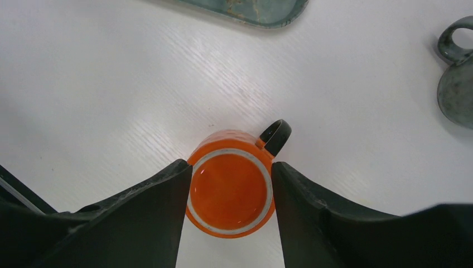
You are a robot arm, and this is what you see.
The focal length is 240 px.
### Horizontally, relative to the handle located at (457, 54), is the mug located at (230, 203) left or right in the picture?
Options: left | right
left

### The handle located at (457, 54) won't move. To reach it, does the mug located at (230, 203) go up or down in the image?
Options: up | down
up

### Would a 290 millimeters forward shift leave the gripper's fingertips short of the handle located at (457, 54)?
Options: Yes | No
No

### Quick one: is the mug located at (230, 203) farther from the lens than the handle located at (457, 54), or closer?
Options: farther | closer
closer

